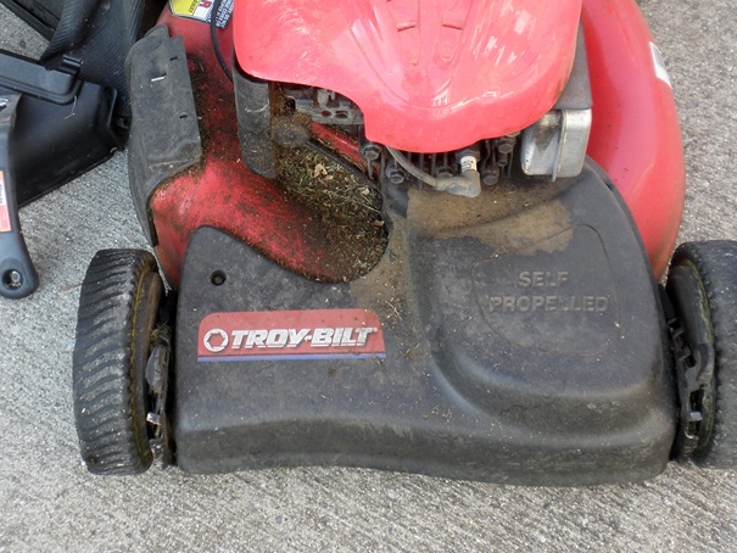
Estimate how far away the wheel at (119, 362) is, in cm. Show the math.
Edges: (123, 248), (109, 474)
True size ≈ 20.9 cm
Size in the image = √((123 − 109)² + (474 − 248)²) = 226 px
Focal length ≈ 1300 px
Depth = focal length × true size / size in the image = 1300 × 20.9 / 226 = 120.2 cm
